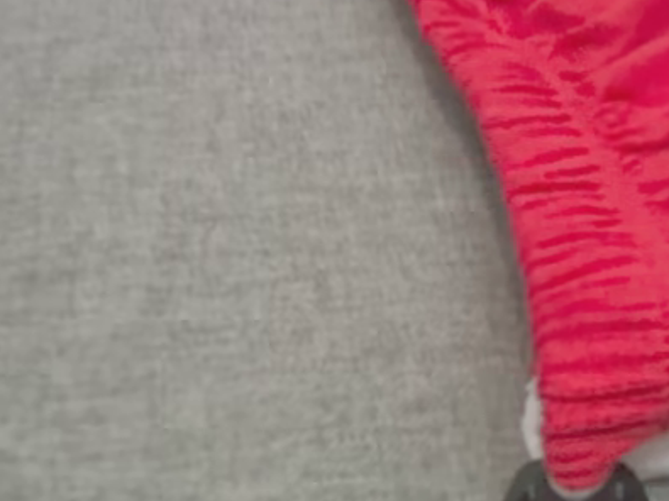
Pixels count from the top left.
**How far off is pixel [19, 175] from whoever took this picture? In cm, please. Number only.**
14.6

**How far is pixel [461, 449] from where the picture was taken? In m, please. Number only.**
0.104

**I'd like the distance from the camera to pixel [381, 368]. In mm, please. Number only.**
113

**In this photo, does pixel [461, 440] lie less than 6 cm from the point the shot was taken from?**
no

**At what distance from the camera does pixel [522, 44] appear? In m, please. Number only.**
0.157

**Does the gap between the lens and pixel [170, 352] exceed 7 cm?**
yes

